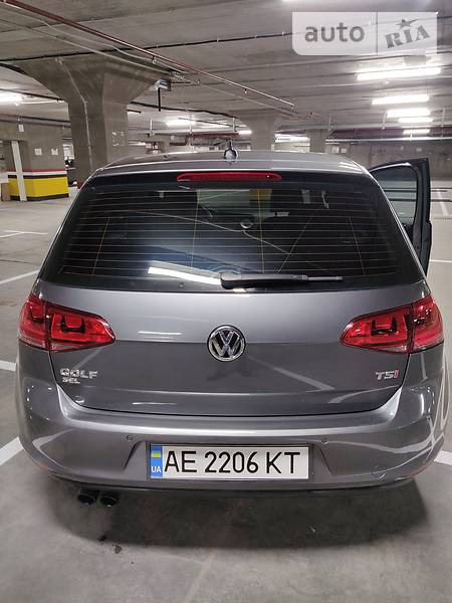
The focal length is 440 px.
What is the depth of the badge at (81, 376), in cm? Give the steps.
Endpoints: (59, 375), (97, 377)
True span ~ 12.7 cm
Span in pixels = sqrt((97 - 59)**2 + (377 - 375)**2) = 38 px
Depth = focal length * true span / span in pixels = 440 * 12.7 / 38 = 147.1 cm
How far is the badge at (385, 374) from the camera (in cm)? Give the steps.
Endpoints: (375, 376), (399, 373)
True span ~ 8.0 cm
Span in pixels = sqrt((399 - 375)**2 + (376 - 373)**2) = 24 px
Depth = focal length * true span / span in pixels = 440 * 8.0 / 24 = 146.7 cm
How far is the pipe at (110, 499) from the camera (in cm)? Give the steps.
Endpoints: (99, 499), (119, 499)
True span ~ 7.1 cm
Span in pixels = 119 - 99 = 20 px
Depth = focal length * true span / span in pixels = 440 * 7.1 / 20 = 156.2 cm
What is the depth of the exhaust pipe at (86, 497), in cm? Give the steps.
Endpoints: (77, 497), (98, 497)
True span ~ 7.9 cm
Span in pixels = 98 - 77 = 21 px
Depth = focal length * true span / span in pixels = 440 * 7.9 / 21 = 165.5 cm
